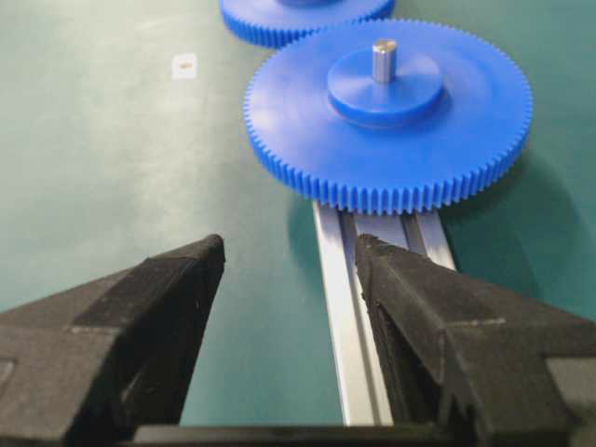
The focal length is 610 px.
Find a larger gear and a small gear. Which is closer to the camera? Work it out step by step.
Larger gear: pixel (419, 142), depth ≈ 29.8 cm
Small gear: pixel (270, 23), depth ≈ 38.5 cm
Depths: 29.8 < 38.5
Closer to the camera: larger gear
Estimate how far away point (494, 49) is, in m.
0.345
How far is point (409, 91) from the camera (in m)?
0.309
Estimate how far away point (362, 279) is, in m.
0.150
